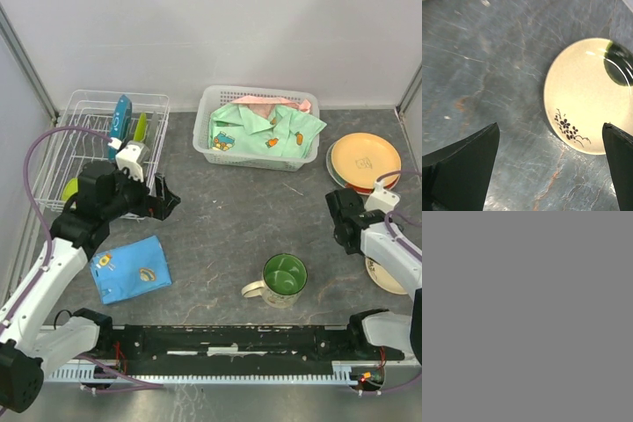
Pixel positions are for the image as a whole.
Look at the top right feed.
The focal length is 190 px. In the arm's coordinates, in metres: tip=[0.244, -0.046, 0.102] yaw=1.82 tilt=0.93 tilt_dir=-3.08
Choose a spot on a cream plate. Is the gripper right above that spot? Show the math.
Cream plate: pixel (596, 94)
Where the gripper would land: (533, 120)
Gap right in the picture ~ 0.085 m
Gap up in the picture ~ 0.035 m
Picture right, in the arm's axes = (cos(yaw), sin(yaw)) = (cos(1.82), sin(1.82)) = (-0.247, 0.969)
Picture up, in the arm's axes = (-sin(yaw), cos(yaw)) = (-0.969, -0.247)
Move = gap right * picture right + gap up * picture up = 0.085 * (-0.247, 0.969) + 0.035 * (-0.969, -0.247) = (-0.055, 0.074) m
Goal = tip + move = (0.244, -0.046) + (-0.055, 0.074) = (0.189, 0.028) m
Distance to move = sqrt((-0.055)**2 + 0.074**2) = 0.092 m
Lined up (within 0.02 m)? 0.092 >= 0.02, so no
